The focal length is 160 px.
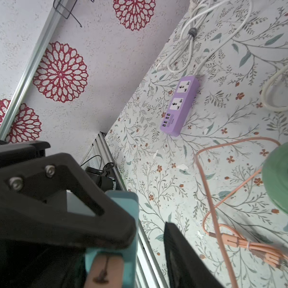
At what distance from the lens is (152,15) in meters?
0.638

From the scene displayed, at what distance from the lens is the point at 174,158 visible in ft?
1.466

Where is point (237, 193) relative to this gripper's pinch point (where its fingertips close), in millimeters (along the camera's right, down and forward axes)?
(183, 37, 229)

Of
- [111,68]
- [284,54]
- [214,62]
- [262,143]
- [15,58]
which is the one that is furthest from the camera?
[111,68]

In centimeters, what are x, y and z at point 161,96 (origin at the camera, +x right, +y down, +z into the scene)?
(5.6, -15.3, 56.2)

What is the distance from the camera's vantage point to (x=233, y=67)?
0.414 metres

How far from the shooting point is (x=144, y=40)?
67.2cm

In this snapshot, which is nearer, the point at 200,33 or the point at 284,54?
the point at 284,54

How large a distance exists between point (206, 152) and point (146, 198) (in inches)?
7.90

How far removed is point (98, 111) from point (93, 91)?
0.094 meters

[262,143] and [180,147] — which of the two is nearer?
[262,143]

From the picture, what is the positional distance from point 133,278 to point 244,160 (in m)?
0.325

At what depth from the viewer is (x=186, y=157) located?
0.422 meters

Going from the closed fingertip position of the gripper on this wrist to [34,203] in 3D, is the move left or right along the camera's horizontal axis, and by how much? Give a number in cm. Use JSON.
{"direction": "left", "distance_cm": 4.1}

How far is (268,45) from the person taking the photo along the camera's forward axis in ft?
1.231

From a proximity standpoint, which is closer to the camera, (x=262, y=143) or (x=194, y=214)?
(x=262, y=143)

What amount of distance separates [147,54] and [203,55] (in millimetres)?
295

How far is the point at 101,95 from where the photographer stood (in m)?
0.709

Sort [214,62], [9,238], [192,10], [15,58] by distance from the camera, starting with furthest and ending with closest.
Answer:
[192,10]
[15,58]
[214,62]
[9,238]

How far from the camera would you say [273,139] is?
1.036 ft

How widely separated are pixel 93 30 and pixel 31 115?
0.401 metres

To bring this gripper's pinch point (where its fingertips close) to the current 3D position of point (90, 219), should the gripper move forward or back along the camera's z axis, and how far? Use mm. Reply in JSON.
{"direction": "back", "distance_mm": 23}

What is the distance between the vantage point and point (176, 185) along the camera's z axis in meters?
0.415

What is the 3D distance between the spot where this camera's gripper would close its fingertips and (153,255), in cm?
36.3

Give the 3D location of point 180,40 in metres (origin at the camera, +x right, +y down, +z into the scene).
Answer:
(0.126, -0.347, 0.590)

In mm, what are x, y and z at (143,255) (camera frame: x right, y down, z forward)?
(-3, 261, 412)

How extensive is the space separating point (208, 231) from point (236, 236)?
52mm
